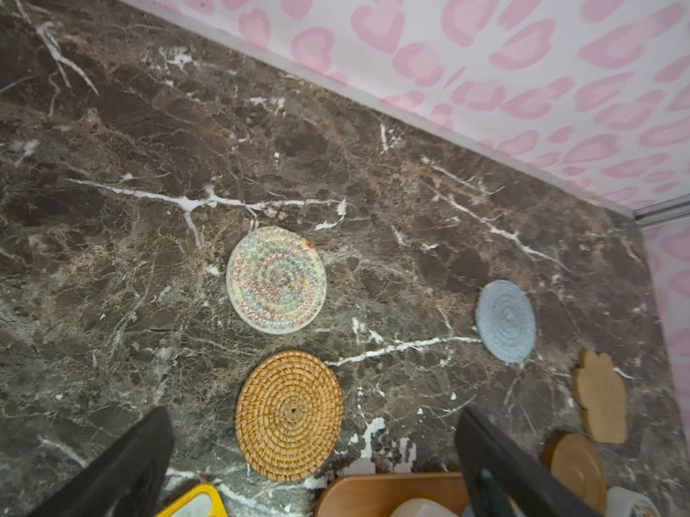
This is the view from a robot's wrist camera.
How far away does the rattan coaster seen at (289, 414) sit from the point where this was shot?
Approximately 27.3 centimetres.

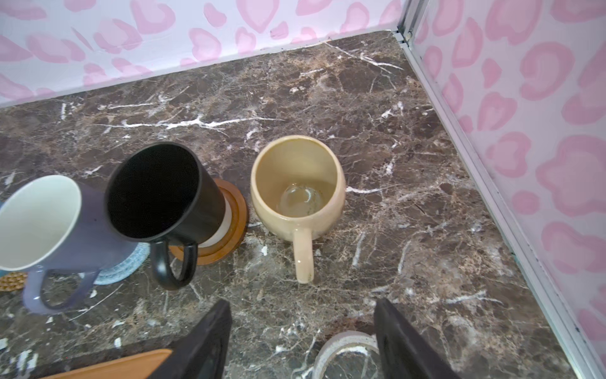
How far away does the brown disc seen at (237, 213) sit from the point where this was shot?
Approximately 28.1 centimetres.

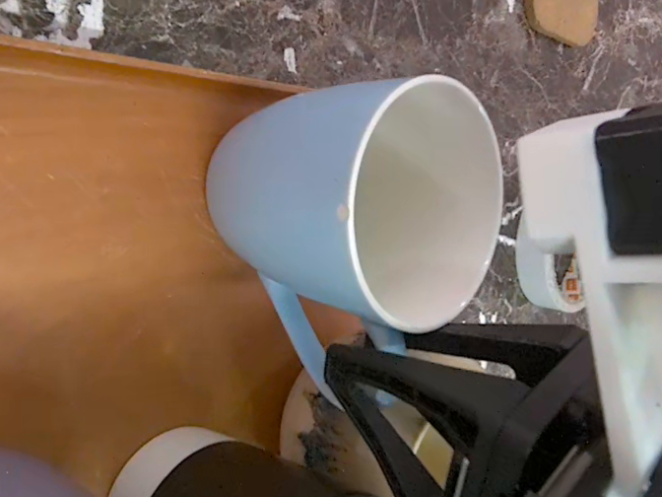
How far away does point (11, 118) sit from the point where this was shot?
Approximately 23.0 centimetres.

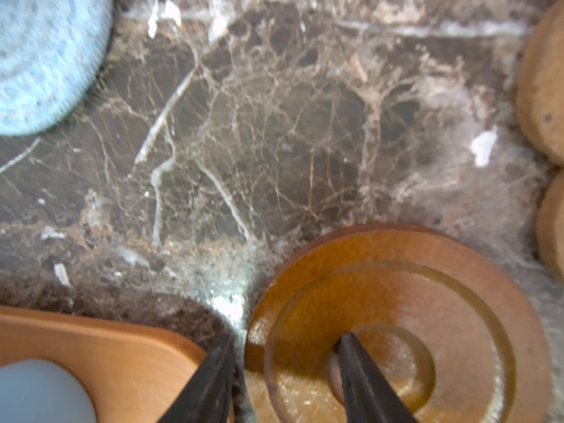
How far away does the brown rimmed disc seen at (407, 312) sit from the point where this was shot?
Approximately 8.4 centimetres.

